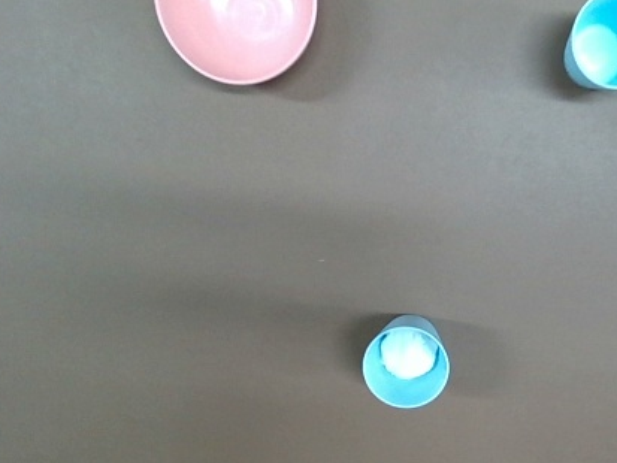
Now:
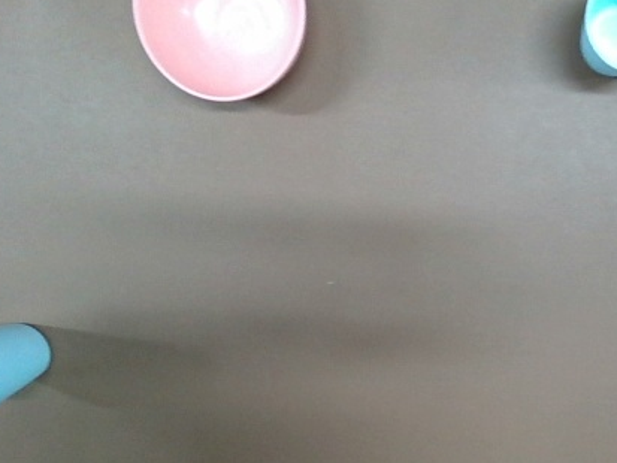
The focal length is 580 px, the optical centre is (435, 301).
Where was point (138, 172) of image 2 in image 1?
[142, 144]
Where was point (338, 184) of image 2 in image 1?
[335, 168]
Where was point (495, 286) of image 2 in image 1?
[474, 271]
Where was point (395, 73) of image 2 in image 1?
[394, 70]
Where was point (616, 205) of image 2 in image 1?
[586, 204]
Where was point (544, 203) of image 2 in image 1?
[523, 199]
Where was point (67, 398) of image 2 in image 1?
[57, 357]
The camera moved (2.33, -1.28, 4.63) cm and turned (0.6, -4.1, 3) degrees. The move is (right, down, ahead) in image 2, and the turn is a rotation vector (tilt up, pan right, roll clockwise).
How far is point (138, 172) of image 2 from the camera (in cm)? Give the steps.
Same point in image 1: (142, 144)
Lens distortion: small
Corrected for the turn = (142, 144) rotated by (-0.6, 4.1, -3) degrees = (186, 169)
Shift in x = 186 − 138 = 48 px
Pixels from centre = 186 − 435 = -249 px
Depth = (focal length × move right − pixels from centre × move ahead) / shift = (580 × 2.33 − (-249) × 4.63) / 48 = (1351.4 − (-1152.87)) / 48 = 2504.27 / 48 = 52.2 cm
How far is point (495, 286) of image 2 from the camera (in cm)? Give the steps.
Same point in image 1: (474, 271)
Lens distortion: small
Corrected for the turn = (474, 271) rotated by (-0.6, 4.1, -3) degrees = (514, 274)
Shift in x = 514 − 495 = 19 px
Pixels from centre = 514 − 435 = 79 px
Depth = (focal length × move right − pixels from centre × move ahead) / shift = (580 × 2.33 − 79 × 4.63) / 19 = (1351.4 − 365.77) / 19 = 985.63 / 19 = 51.9 cm
